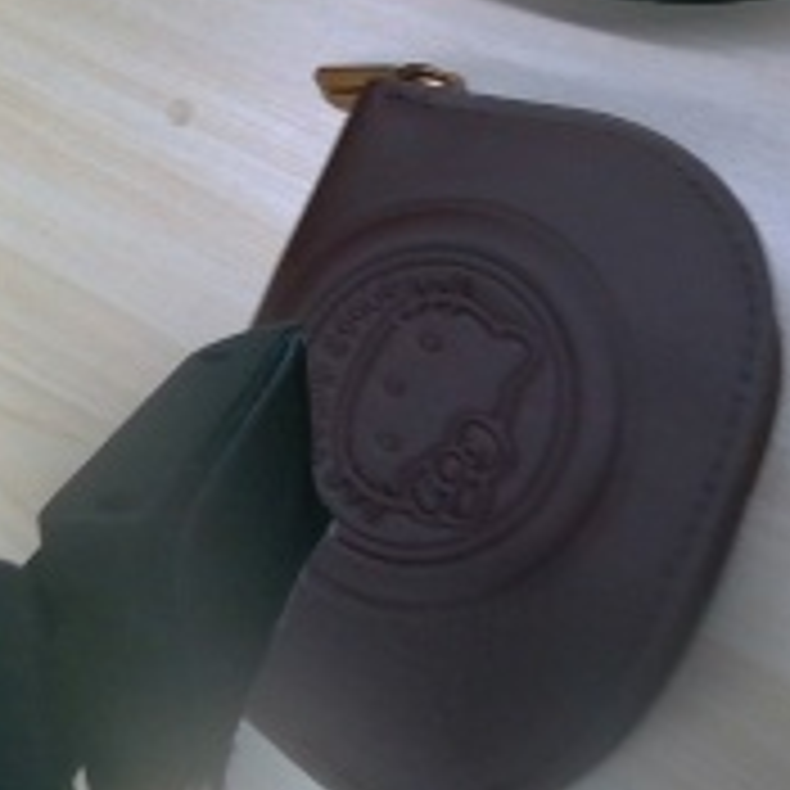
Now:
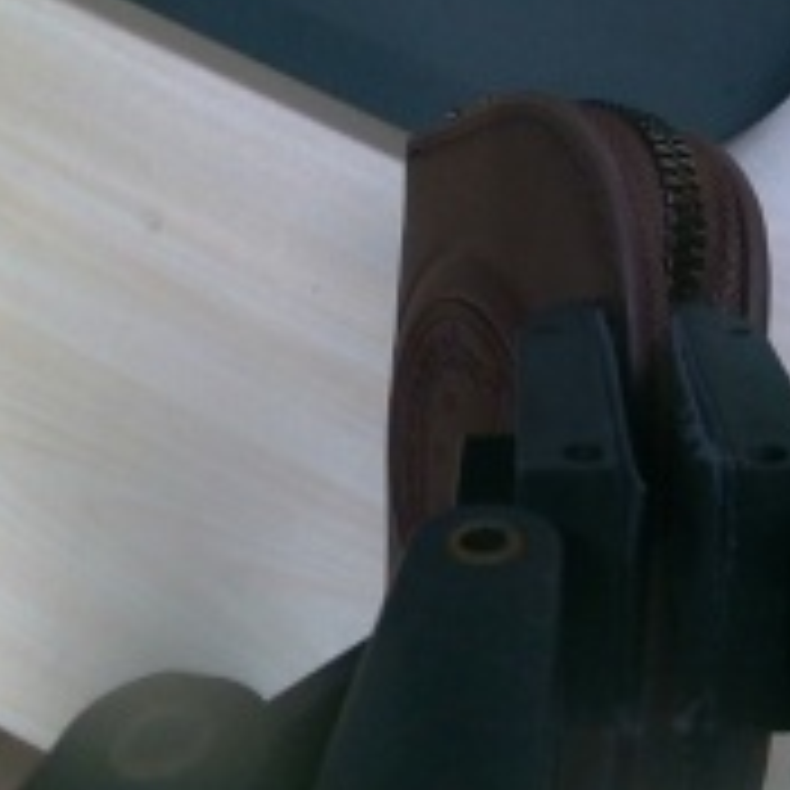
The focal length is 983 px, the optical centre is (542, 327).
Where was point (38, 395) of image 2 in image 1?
[22, 343]
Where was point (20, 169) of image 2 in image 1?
[43, 69]
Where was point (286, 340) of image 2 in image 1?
hidden
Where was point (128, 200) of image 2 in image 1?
[155, 91]
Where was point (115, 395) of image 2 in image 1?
[110, 339]
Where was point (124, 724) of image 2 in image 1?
on the gripper
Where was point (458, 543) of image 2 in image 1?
on the gripper
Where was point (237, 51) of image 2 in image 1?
out of view
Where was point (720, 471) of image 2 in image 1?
on the gripper
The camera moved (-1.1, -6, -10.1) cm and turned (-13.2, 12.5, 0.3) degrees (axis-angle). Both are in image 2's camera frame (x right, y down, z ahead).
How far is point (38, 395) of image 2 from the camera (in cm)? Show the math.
Match in image 1: (22, 343)
Lens distortion: small
Without the rotation = (22, 343) rotated by (13.2, -12.5, -0.3) degrees = (-314, 100)
Parallax in x = -314 - 38 = -352 px
Pixels from centre = -314 - 542 = -856 px
Depth = (focal length * move right - pixels from centre * move ahead) / parallax = (983 * (-1.1) - (-856) * (-10.1)) / (-352) = (-1081.3 - 8645.6) / (-352) = -9726.9 / (-352) = 27.6 cm
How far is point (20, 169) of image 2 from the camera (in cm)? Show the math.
Match in image 1: (43, 69)
Lens distortion: small
Without the rotation = (43, 69) rotated by (13.2, -12.5, -0.3) degrees = (-345, -259)
Parallax in y = -259 - 169 = -428 px
Pixels from centre = -259 - 327 = -586 px
Depth = (focal length * move down - pixels from centre * move ahead) / parallax = (983 * (-6) - (-586) * (-10.1)) / (-428) = (-5898 - 5918.6) / (-428) = -11816.6 / (-428) = 27.6 cm
